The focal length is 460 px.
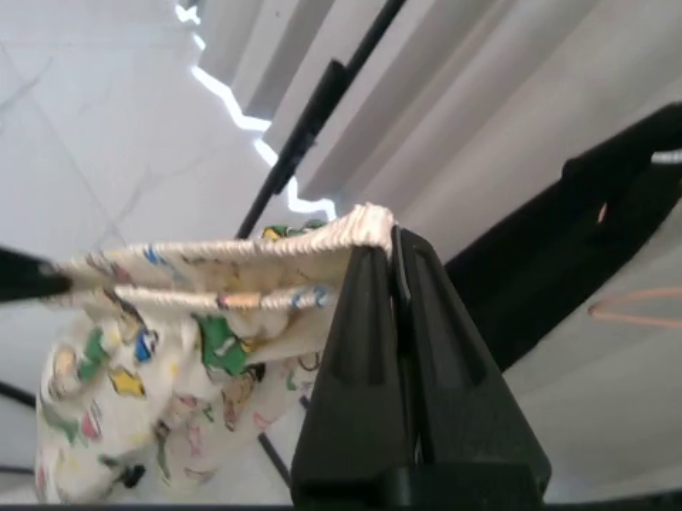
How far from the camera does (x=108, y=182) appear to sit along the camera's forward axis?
1.22 metres

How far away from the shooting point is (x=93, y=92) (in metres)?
1.34

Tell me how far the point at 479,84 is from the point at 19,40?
1.29 meters

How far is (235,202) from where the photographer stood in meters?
1.38

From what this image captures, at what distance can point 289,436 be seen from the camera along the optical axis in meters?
1.11

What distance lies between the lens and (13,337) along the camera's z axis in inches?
37.04

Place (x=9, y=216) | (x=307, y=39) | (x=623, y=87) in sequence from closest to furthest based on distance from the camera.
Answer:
1. (x=623, y=87)
2. (x=9, y=216)
3. (x=307, y=39)

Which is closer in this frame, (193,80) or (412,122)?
(412,122)

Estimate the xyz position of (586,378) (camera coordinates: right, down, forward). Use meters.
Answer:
(0.556, 0.279, 1.021)

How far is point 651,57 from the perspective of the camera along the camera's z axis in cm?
77.6

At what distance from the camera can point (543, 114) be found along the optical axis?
92.7 cm

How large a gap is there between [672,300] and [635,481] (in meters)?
0.47

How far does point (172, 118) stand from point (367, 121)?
0.63m

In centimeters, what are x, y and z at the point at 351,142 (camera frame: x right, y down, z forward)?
(3.1, -31.9, 129.8)

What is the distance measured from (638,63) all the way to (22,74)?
58.45 inches

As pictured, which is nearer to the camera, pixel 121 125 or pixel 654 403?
pixel 654 403

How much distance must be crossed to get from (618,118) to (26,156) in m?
1.34

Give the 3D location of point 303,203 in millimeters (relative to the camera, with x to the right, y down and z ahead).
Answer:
(-118, -165, 1471)

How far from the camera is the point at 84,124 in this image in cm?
127.7

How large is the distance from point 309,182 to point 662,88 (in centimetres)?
91.9

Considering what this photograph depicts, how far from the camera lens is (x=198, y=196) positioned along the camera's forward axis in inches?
52.41

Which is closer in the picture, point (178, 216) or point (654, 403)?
point (654, 403)

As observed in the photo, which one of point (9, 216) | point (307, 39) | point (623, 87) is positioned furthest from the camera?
point (307, 39)
